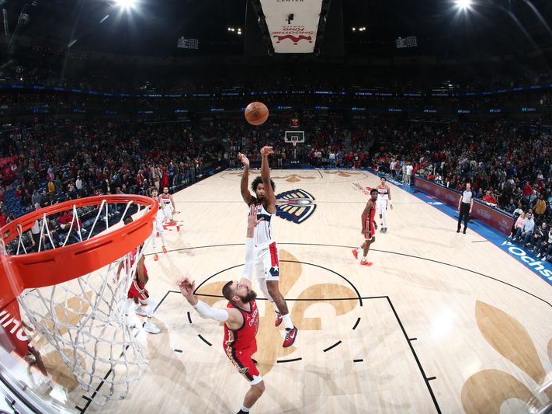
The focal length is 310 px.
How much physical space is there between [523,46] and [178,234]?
8.41 metres

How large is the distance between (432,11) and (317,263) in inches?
615

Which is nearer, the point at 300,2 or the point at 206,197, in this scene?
the point at 300,2

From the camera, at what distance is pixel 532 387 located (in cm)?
281

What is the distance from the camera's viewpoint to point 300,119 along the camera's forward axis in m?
29.1

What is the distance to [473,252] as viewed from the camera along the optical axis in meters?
7.49

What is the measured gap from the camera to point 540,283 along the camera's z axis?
231 inches

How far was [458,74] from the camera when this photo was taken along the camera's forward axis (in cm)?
2136

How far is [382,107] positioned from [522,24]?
27.1 meters

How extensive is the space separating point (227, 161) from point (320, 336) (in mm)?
20395

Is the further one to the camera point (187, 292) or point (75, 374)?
point (75, 374)

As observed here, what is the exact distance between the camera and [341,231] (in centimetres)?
908

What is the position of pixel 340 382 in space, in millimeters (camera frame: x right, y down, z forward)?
(751, 2036, 3527)

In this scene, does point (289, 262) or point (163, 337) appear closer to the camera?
point (163, 337)

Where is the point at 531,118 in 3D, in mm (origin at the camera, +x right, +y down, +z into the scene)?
(11982, -4149, 13886)

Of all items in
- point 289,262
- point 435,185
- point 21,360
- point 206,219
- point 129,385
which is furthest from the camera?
point 435,185

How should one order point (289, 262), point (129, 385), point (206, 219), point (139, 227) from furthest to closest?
1. point (206, 219)
2. point (289, 262)
3. point (129, 385)
4. point (139, 227)

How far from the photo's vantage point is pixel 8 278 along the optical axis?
6.51 feet

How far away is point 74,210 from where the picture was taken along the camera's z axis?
12.9 ft

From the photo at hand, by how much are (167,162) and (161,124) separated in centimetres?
1069

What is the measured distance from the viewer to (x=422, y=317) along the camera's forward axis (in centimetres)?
479

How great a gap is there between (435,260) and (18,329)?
288 inches

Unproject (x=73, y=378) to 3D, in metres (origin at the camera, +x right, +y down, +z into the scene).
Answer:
(-2.24, 1.90, 3.49)
